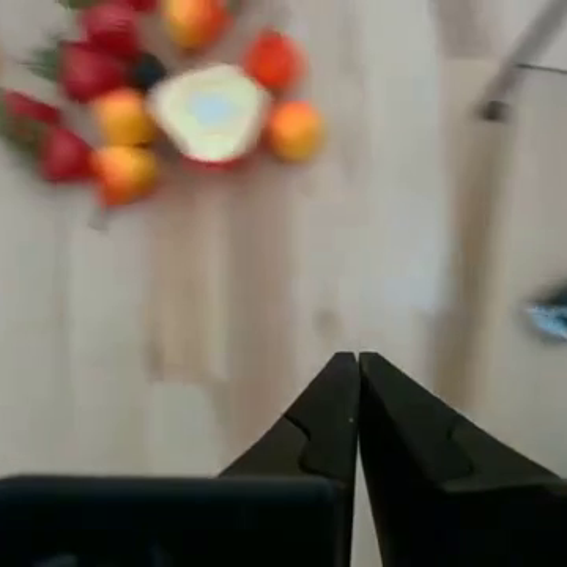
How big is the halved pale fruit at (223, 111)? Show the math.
True size ≈ 5.7 cm
Endpoints: (165, 131), (268, 97)
Apparent size = sqrt((268 - 165)^2 + (131 - 97)^2) = 108 px
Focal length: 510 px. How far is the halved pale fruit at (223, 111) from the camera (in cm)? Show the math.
Distance from the camera = focal length * true size / apparent size = 510 * 5.7 / 108 = 26.9 cm
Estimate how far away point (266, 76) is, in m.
0.275
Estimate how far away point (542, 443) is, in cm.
22.8
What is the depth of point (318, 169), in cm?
29.0
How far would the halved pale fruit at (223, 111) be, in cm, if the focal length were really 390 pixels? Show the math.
Distance from the camera = focal length * true size / apparent size = 390 * 5.7 / 108 = 20.6 cm
